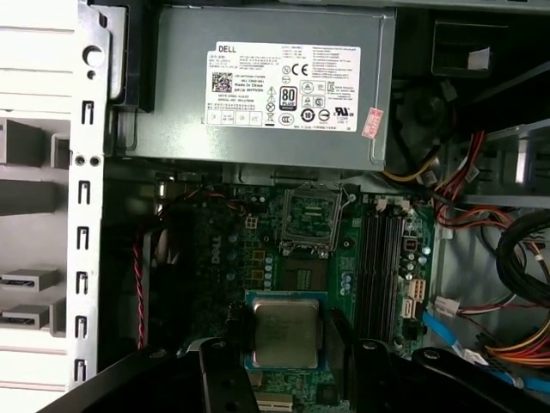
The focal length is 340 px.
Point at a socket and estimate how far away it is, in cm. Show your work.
Pixel: (309, 218)
Endpoints: (306, 246), (314, 189)
Size in pixels = √((314 − 306)² + (246 − 189)²) = 58 px
Real size ≈ 5.3 cm
Distance = focal length × real size ÷ size in pixels = 340 × 5.3 ÷ 58 = 31.1 cm
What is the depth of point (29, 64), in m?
0.331
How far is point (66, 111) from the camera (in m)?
0.333
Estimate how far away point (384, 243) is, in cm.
31.2
